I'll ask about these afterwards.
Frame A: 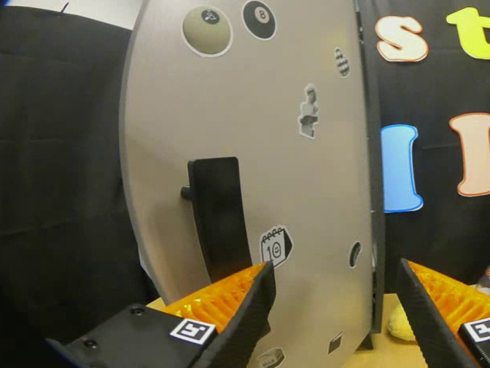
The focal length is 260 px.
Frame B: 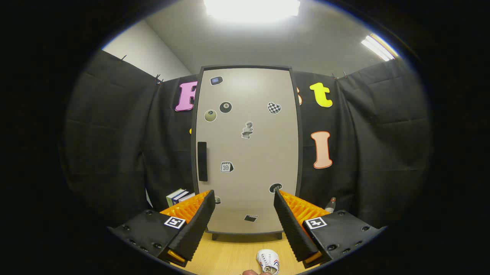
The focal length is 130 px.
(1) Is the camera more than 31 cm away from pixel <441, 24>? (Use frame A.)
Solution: yes
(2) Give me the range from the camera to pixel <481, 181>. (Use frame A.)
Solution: approx. 58.0 cm
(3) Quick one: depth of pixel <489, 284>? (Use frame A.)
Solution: approx. 38.3 cm
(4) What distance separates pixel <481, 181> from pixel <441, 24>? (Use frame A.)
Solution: approx. 71.0 cm
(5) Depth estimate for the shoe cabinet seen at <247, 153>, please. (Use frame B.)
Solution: approx. 38.9 cm
